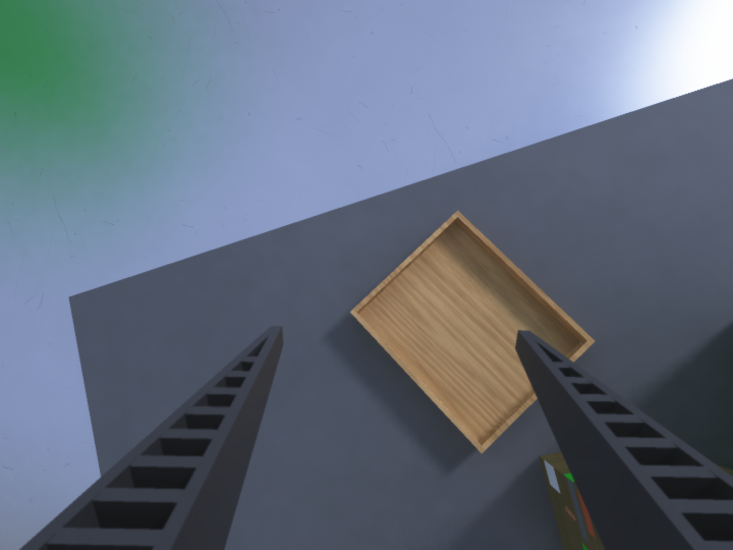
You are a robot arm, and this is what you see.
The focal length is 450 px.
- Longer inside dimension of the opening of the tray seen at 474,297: 9.0 centimeters
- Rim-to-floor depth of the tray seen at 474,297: 0.9 centimeters
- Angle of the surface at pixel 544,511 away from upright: 90 deg
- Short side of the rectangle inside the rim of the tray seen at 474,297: 7.4 centimeters
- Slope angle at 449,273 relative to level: 0 deg
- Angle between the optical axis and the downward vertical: 11 deg
